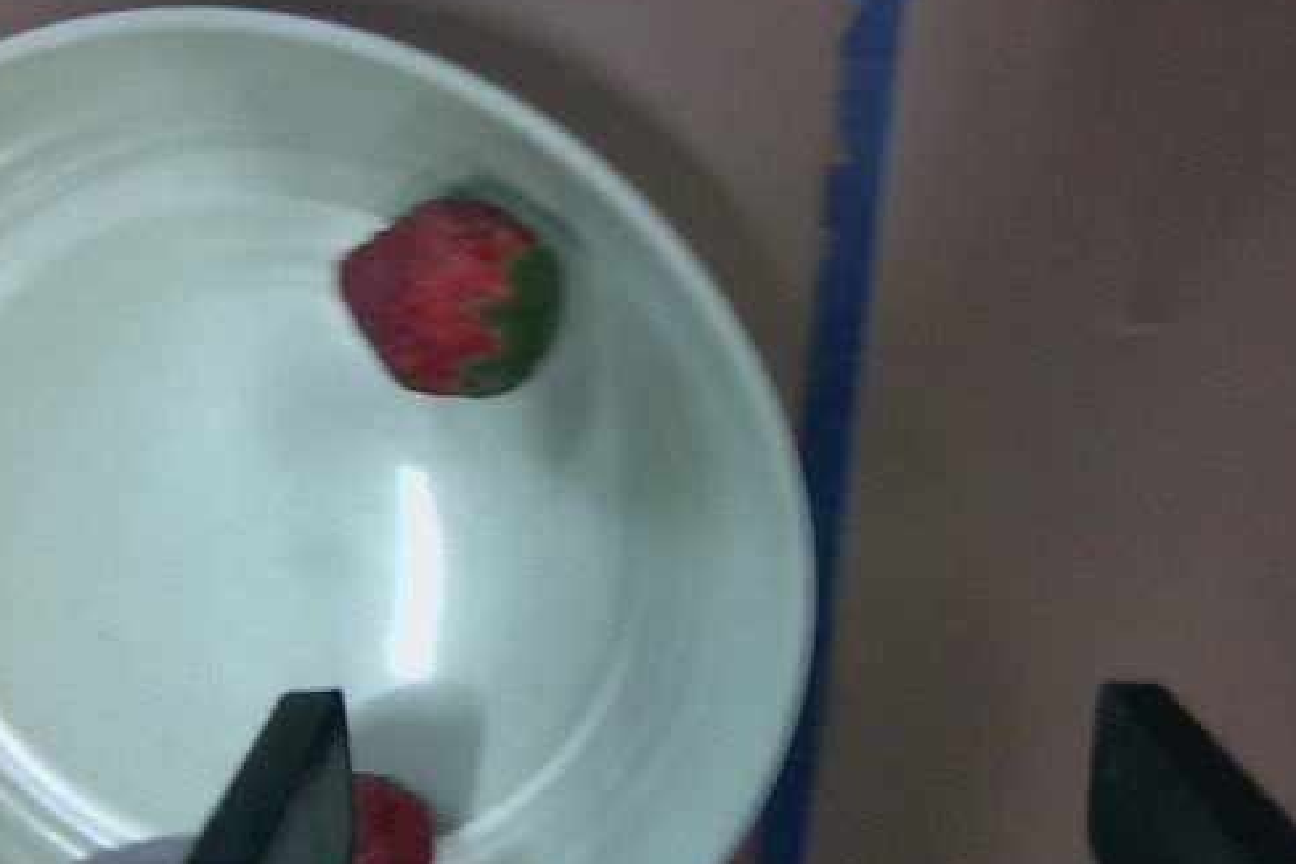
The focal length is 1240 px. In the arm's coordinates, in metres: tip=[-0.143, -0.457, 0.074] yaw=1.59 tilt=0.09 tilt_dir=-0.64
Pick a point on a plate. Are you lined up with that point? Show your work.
Plate: pixel (104, 488)
Where the gripper would land: (719, 565)
Offset right in the picture ≈ -0.112 m
Offset up in the picture ≈ 0.009 m
Picture right, in the arm's axes = (cos(yaw), sin(yaw)) = (cos(1.59), sin(1.59)) = (-0.019, 1.000)
Picture up, in the arm's axes = (-sin(yaw), cos(yaw)) = (-1.000, -0.019)
Move = offset right × picture right + offset up × picture up = -0.112 × (-0.019, 1.000) + 0.009 × (-1.000, -0.019) = (-0.007, -0.112) m
Goal = tip + move = (-0.143, -0.457) + (-0.007, -0.112) = (-0.150, -0.569) m
Length of the move = √((-0.007)² + (-0.112)²) = 0.112 m
Lined up (within 0.02 m)? 0.112 ≥ 0.02, so no
